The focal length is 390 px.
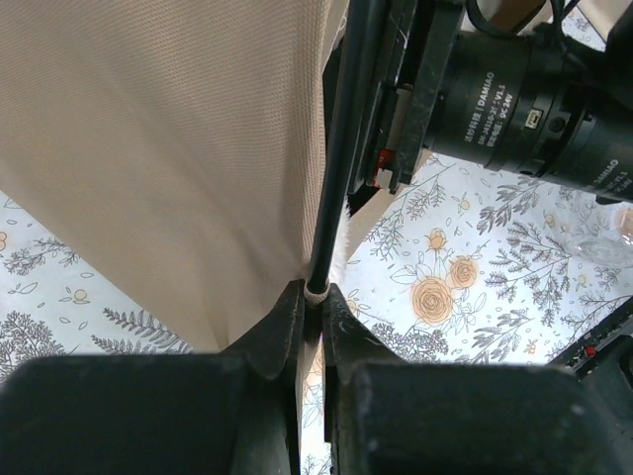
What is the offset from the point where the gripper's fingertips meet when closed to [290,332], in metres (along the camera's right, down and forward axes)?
(-0.005, 0.003, -0.054)

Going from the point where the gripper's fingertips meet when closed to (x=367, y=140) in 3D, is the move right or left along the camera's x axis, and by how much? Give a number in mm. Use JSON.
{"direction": "right", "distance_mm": 24}

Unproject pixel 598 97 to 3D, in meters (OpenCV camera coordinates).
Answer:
(0.111, -0.057, 0.151)

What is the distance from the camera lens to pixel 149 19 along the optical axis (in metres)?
0.11

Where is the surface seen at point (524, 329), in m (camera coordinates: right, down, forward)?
(0.193, 0.082, 0.358)

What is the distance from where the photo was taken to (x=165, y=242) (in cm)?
19.4

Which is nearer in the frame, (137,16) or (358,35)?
(358,35)

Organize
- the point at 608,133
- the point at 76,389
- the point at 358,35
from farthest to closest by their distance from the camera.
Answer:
the point at 608,133 > the point at 358,35 > the point at 76,389

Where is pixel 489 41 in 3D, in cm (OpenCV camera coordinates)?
(7.2, -8.4, 16.1)

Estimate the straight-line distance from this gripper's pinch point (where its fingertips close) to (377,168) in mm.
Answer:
69

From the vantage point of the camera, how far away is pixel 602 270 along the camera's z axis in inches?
15.51

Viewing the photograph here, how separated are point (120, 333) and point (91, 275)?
0.05 metres

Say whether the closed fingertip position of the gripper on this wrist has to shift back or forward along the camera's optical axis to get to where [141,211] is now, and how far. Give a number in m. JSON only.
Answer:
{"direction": "forward", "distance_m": 0.035}

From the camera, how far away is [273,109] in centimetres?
10.8

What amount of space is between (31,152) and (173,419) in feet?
0.68

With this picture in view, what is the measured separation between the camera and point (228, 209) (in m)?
0.15

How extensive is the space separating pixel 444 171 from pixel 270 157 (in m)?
0.28

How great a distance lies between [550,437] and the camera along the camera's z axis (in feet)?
0.10

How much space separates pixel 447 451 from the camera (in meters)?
0.03

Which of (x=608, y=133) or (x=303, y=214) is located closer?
(x=303, y=214)

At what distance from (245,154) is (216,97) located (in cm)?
1.9

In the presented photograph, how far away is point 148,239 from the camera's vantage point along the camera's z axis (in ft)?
0.65

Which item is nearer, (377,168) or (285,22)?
(285,22)

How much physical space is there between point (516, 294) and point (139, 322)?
1.074 ft

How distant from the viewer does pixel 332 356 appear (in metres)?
0.08

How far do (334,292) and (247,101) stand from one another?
6.4cm

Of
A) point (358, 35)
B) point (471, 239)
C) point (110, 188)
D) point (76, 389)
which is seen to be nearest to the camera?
point (76, 389)
